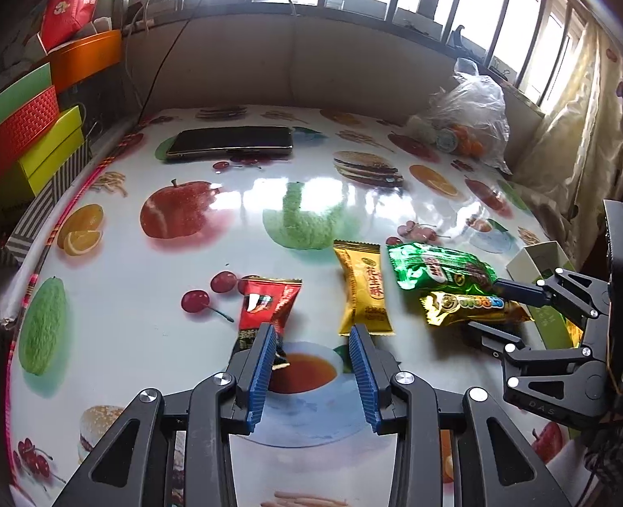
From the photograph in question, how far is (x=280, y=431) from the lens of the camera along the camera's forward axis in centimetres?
11.5

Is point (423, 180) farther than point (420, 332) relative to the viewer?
Yes

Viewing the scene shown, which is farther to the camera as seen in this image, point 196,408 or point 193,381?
point 193,381

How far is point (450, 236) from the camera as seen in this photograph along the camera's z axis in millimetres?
245

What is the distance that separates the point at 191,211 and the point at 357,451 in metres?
0.228

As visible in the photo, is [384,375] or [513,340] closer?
[384,375]

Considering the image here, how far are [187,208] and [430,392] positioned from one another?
22.8 centimetres

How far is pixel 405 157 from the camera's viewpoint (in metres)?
0.349

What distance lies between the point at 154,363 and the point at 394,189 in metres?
0.291

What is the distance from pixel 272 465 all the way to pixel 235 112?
0.466 metres

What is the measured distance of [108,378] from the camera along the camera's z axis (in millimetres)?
108

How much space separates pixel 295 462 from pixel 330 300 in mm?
111

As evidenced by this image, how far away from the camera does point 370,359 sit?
0.287 feet

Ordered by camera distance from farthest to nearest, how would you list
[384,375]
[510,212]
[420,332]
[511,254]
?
[510,212]
[511,254]
[420,332]
[384,375]

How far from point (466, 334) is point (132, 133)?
1.719ft

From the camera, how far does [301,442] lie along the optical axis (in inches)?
4.42

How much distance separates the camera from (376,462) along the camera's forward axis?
10.7 cm

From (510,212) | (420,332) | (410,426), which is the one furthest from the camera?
(510,212)

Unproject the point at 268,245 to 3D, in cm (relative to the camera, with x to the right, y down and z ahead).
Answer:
(-3.4, -0.6, 19.8)

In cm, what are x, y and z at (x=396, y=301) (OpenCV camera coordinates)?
(6.5, 3.6, 18.2)

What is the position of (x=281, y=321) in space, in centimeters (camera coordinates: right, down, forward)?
(-1.9, 4.2, 15.2)

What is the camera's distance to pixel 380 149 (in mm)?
348

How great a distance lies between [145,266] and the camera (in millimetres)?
167
